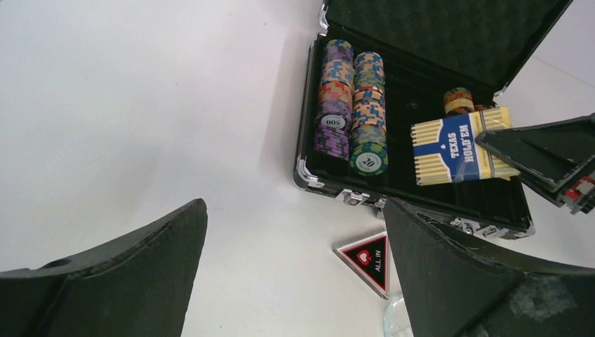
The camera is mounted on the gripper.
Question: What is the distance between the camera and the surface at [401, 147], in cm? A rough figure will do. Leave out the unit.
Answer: 37

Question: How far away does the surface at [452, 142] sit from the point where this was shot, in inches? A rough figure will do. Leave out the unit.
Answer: 12

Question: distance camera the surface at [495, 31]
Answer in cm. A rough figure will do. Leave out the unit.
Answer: 40

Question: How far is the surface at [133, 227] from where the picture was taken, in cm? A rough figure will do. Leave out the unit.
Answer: 25

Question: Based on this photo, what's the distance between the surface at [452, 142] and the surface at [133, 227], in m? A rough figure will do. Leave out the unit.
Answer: 0.31

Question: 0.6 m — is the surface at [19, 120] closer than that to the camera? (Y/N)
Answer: Y

